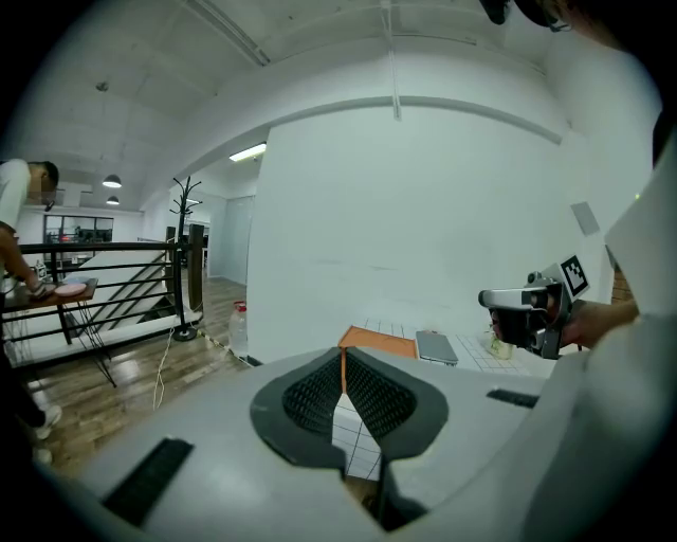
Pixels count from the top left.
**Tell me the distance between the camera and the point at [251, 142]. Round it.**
128cm

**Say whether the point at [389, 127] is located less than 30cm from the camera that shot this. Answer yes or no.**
No

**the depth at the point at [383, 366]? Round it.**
8cm

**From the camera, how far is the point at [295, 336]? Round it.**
107cm

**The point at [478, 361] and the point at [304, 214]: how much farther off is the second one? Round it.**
51cm

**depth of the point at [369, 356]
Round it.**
9cm

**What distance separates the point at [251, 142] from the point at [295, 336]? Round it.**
192cm

